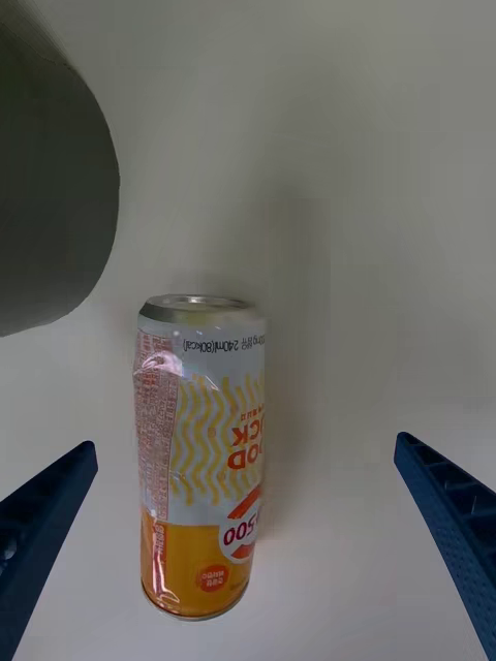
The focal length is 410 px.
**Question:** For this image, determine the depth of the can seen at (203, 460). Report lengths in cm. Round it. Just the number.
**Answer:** 16

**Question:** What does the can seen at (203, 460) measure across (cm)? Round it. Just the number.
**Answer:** 5

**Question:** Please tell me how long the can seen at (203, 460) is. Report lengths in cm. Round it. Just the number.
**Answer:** 14

